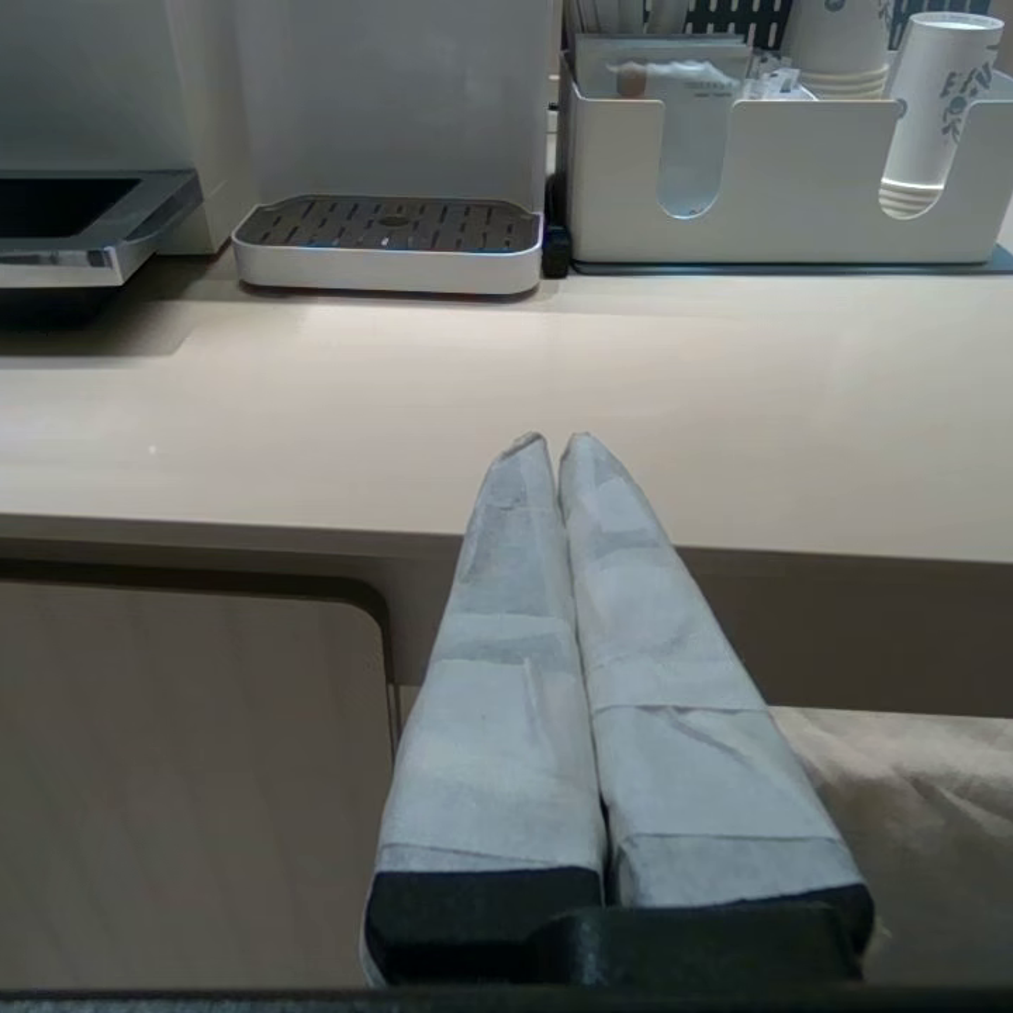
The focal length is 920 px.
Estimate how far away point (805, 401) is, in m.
0.453
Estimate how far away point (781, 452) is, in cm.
41.6
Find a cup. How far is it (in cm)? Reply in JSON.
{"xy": [941, 79], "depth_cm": 52.4}
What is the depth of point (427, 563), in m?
0.388
